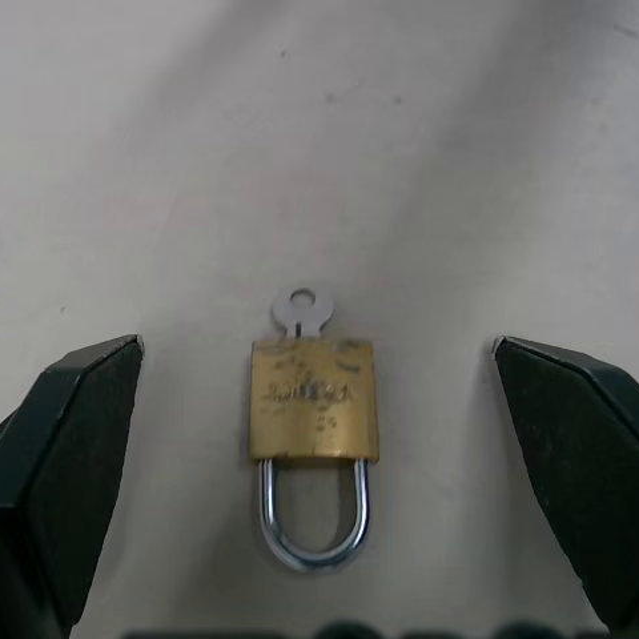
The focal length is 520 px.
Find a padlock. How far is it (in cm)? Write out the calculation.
Pixel: (313, 396)
Opposite edges: (305, 286), (321, 570)
Size in pixels = √((321 - 305)² + (570 - 286)²) = 284 px
True size ≈ 5.5 cm
Depth = focal length · true size / size in pixels = 520 · 5.5 / 284 = 10.1 cm
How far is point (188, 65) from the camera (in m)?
0.147
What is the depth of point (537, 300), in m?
0.108
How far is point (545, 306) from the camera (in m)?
0.107
